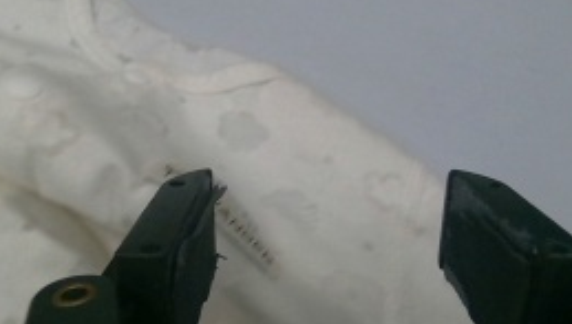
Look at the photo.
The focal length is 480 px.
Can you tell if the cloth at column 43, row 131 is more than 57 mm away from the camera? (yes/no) yes
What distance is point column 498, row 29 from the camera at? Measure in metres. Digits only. 0.247
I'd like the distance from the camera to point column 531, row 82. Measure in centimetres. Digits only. 22.4
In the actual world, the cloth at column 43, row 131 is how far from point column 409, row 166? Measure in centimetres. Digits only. 12.5
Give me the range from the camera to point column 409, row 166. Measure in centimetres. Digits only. 18.3
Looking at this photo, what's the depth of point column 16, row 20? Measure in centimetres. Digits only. 20.8
